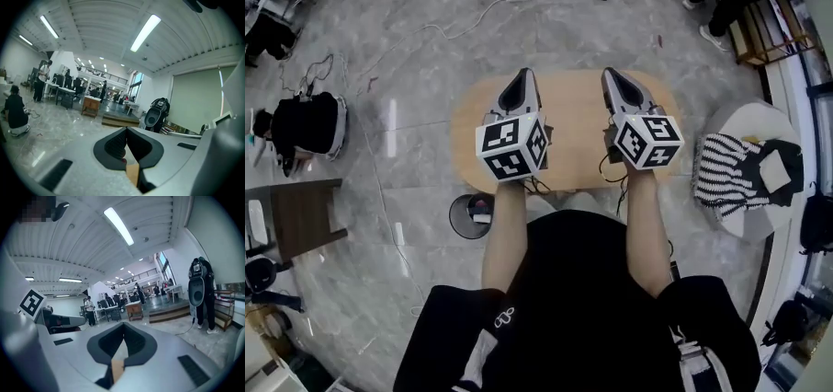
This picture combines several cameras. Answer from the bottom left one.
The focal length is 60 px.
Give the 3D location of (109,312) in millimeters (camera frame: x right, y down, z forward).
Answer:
(-883, 1083, 3313)

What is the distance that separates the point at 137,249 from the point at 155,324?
2833 mm

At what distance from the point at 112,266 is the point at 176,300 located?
3612 mm

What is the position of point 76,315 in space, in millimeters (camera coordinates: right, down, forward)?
(-4231, 1878, 4100)

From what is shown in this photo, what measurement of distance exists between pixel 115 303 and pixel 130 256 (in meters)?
2.829

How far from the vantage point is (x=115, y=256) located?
209.3cm

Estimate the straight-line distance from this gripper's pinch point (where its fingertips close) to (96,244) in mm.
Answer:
2167

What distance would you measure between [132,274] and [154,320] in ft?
12.728

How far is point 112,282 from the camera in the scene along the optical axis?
4945mm

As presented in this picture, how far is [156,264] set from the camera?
416.1 cm

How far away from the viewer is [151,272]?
434.7 cm

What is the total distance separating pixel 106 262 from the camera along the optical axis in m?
2.365

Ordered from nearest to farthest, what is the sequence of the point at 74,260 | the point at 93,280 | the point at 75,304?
the point at 74,260 → the point at 93,280 → the point at 75,304

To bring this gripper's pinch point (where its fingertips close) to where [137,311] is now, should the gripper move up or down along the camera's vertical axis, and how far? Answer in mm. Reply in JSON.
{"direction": "down", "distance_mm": 658}

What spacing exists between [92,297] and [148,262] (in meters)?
5.064

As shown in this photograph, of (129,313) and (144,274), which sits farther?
(144,274)

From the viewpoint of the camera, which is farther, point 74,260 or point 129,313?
point 129,313

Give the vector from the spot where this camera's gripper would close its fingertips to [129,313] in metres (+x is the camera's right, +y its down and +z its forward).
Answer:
(0.279, 0.853, 2.473)

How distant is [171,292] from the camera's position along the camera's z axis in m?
2.680

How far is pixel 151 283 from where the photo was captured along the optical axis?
4901 millimetres

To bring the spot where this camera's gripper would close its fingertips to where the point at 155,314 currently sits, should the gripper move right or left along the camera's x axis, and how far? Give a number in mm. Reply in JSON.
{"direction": "right", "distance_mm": 1171}

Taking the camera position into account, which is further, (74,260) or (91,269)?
(91,269)

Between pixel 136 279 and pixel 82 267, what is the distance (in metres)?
3.880

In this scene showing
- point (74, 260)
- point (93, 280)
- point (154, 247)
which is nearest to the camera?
point (74, 260)

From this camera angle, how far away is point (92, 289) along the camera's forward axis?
3.802 m

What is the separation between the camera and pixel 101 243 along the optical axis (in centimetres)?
137.4

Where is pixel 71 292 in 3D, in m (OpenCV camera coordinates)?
(-4.130, -0.174, 3.605)
